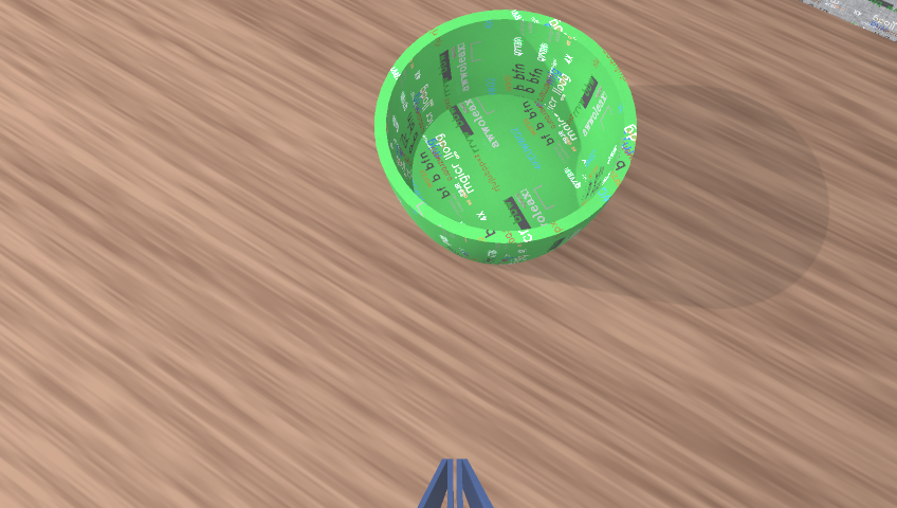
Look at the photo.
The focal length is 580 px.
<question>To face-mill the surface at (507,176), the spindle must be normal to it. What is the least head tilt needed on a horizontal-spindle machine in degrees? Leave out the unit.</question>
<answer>90</answer>
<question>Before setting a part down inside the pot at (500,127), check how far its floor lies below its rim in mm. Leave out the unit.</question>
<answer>47</answer>
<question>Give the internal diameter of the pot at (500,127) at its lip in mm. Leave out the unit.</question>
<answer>92</answer>
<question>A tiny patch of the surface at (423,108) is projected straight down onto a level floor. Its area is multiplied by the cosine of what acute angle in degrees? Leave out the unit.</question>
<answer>80</answer>
